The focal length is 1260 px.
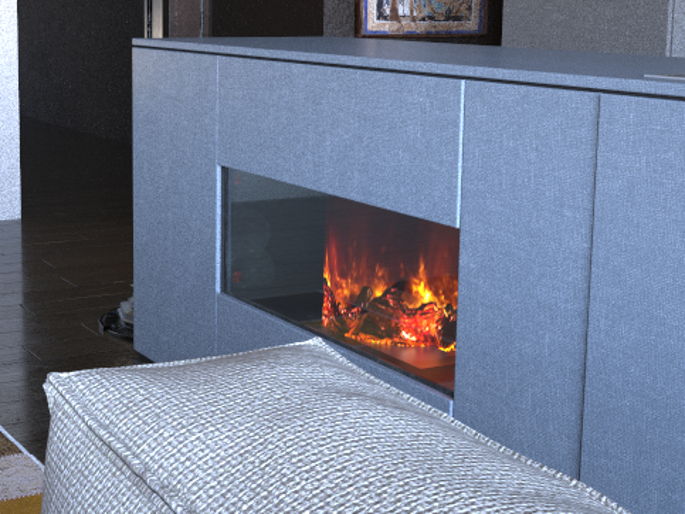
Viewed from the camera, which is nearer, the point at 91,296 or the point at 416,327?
the point at 416,327

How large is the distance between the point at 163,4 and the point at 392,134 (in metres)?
1.39

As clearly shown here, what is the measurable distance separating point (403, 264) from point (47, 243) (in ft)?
9.18

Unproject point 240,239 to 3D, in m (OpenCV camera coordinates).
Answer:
(-0.23, -0.04, 2.81)

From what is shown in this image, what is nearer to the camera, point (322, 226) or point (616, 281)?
point (616, 281)

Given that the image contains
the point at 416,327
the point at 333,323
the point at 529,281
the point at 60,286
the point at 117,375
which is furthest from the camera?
the point at 60,286

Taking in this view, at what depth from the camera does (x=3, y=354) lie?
10.9ft

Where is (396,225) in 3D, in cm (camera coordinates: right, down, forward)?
(10, -6, 229)

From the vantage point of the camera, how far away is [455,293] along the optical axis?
85.2 inches

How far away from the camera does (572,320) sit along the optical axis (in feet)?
6.26

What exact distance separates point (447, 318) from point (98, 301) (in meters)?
1.96

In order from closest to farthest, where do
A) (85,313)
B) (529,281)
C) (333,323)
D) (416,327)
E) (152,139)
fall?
(529,281) → (416,327) → (333,323) → (152,139) → (85,313)

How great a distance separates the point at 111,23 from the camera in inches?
320

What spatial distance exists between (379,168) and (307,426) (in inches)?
57.5

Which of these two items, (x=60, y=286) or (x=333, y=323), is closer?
(x=333, y=323)

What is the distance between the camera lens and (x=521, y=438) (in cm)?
203

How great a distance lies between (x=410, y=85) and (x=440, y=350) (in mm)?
461

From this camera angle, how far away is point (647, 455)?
180 centimetres

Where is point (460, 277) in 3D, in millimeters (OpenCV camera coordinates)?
(195, 33, 2126)

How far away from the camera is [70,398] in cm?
96

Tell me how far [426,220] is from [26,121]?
7.64 meters

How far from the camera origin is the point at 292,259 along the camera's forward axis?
8.61 feet

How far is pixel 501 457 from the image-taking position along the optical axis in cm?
85
